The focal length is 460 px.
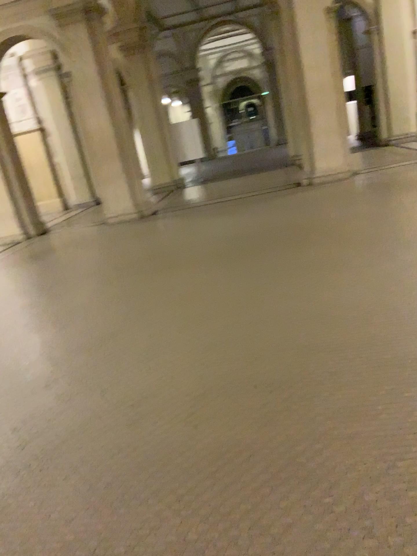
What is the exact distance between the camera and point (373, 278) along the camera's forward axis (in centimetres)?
376

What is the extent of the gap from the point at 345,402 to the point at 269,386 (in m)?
0.44

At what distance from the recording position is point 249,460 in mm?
2037

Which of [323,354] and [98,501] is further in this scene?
[323,354]

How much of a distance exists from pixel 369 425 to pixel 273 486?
541 mm

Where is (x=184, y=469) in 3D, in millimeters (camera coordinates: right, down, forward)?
(-103, 886, 2078)

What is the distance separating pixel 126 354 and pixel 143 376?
428 mm

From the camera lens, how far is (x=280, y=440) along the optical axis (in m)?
2.12

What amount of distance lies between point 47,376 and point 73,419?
75 cm

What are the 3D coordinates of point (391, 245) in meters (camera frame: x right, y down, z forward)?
(1.75, -0.25, 4.41)

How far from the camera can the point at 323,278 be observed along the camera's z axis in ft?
13.1

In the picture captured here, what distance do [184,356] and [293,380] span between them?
866mm

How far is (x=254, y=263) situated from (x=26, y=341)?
232 centimetres

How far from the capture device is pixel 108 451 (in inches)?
91.4

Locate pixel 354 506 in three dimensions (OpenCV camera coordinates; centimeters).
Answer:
(54, 86, 169)

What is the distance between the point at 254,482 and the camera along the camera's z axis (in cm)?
191

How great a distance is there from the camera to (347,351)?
2.75 metres

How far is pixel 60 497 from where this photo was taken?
2076mm

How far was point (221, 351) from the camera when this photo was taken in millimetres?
3125

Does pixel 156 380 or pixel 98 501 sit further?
pixel 156 380
